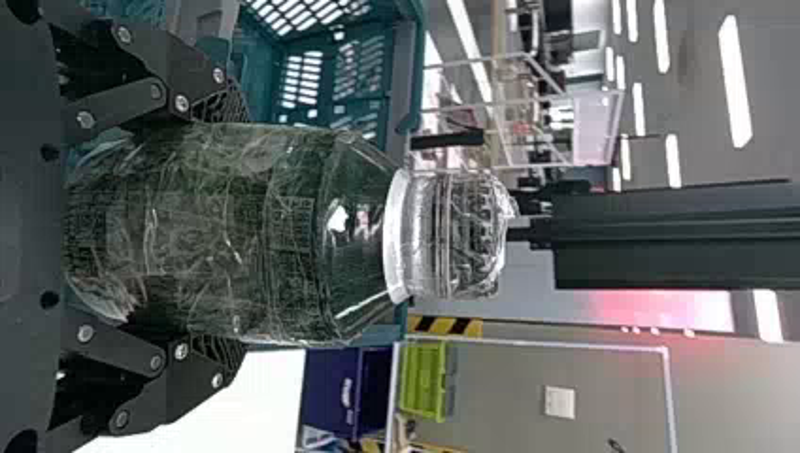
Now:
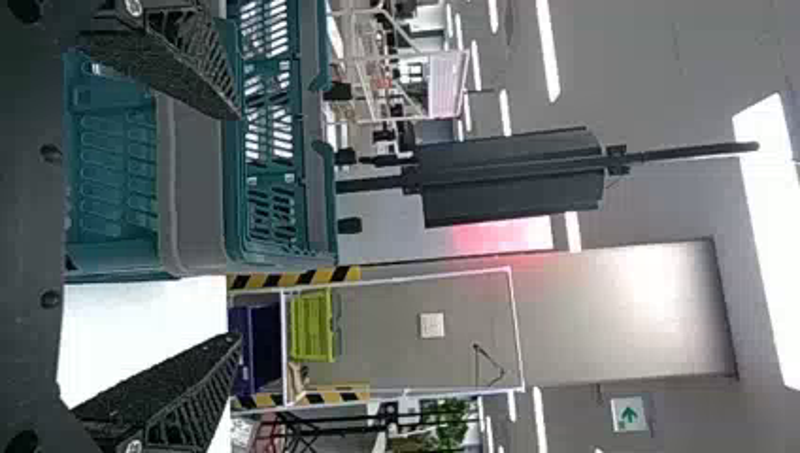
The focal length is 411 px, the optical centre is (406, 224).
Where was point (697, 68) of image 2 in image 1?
out of view
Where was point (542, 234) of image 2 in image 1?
[720, 313]
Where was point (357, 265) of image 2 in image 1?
[480, 318]
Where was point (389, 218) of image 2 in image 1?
[519, 271]
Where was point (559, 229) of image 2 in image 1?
[747, 309]
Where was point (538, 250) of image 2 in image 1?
[713, 331]
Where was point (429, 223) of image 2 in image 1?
[559, 285]
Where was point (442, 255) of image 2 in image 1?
[579, 321]
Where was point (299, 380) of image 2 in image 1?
[403, 434]
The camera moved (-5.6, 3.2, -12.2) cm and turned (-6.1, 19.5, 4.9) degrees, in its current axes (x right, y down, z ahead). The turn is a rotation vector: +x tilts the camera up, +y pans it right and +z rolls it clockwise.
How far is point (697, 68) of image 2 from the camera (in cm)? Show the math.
In image 1: out of view, so can't triangulate
Depth: about 220.8 cm
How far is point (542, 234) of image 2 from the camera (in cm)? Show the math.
In image 1: (720, 313)
Lens distortion: small
Corrected for the turn = (720, 313) rotated by (6.1, -19.5, -4.9) degrees = (540, 240)
Disparity in y = 240 - 234 = 6 px, too small to triangulate
Depth: about 231.9 cm
